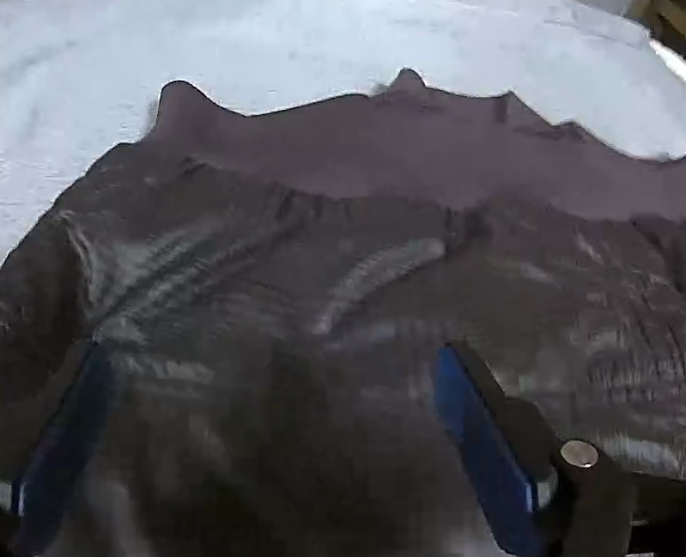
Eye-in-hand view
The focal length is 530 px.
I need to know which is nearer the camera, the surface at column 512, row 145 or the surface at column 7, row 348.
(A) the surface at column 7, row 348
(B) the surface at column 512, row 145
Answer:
(A)
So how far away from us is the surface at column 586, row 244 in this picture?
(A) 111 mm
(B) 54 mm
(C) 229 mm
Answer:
(C)
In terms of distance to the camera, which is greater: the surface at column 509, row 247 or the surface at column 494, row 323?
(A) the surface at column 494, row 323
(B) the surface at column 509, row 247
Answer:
(B)
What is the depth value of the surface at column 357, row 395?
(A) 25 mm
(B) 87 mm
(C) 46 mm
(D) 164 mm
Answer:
(D)
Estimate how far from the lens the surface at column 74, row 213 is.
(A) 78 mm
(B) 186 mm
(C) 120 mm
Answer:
(B)
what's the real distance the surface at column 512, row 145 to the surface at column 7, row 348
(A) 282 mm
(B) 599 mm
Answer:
(A)
